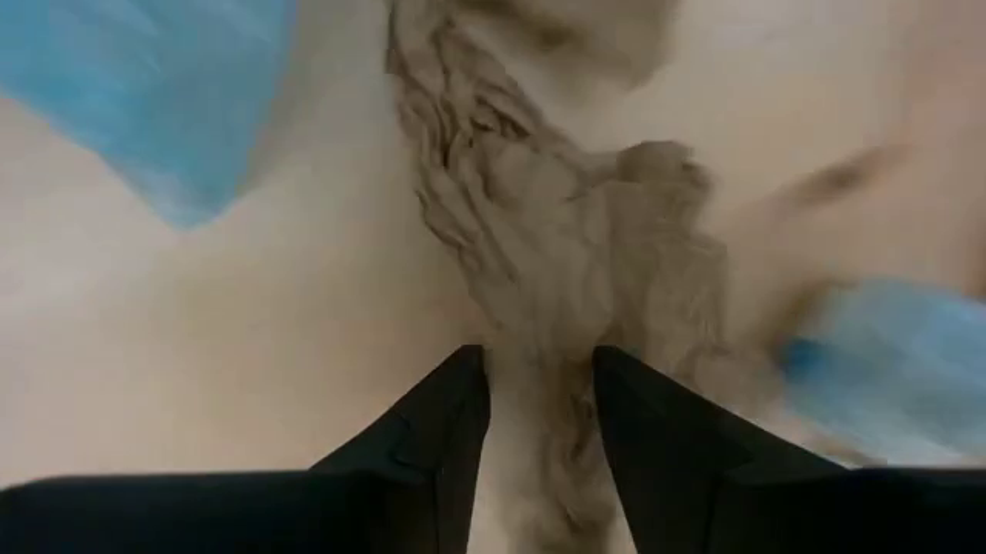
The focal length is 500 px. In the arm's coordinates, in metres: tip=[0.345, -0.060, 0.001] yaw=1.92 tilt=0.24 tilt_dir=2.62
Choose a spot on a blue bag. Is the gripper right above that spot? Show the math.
Blue bag: at (148, 74)
Spot straight below the gripper: (543, 368)
Gap right in the picture ≈ -0.068 m
Gap up in the picture ≈ 0.057 m
Picture right, in the arm's axes = (cos(yaw), sin(yaw)) = (cos(1.92), sin(1.92)) = (-0.342, 0.940)
Picture up, in the arm's axes = (-sin(yaw), cos(yaw)) = (-0.940, -0.342)
Move = gap right × picture right + gap up × picture up = -0.068 × (-0.342, 0.940) + 0.057 × (-0.940, -0.342) = (-0.030, -0.083) m
Target = tip + move = (0.345, -0.060) + (-0.030, -0.083) = (0.315, -0.143) m
Length of the move = √((-0.030)² + (-0.083)²) = 0.088 m
Lined up (within 0.02 m)? 0.088 ≥ 0.02, so no
